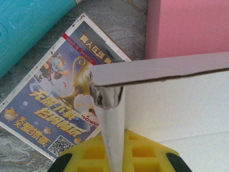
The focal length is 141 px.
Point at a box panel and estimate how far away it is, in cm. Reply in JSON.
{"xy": [178, 104], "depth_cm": 8.5}
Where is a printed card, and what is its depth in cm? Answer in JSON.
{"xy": [57, 107], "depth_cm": 9.2}
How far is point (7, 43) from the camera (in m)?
0.071
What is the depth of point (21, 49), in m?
0.078
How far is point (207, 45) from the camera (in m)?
0.088
